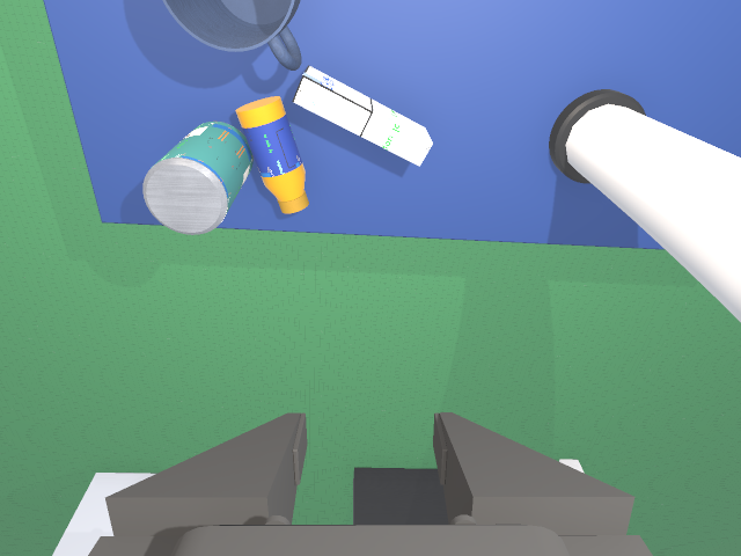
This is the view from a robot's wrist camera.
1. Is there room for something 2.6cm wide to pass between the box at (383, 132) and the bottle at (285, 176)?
nope
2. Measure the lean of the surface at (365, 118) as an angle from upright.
90 deg
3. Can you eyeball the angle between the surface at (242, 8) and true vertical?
90 deg
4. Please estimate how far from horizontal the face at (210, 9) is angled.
84 deg
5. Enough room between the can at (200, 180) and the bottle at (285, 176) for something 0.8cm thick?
nope
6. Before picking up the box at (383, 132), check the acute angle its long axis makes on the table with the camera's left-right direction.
27 deg
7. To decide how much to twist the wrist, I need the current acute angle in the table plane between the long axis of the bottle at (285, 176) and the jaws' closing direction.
76 deg
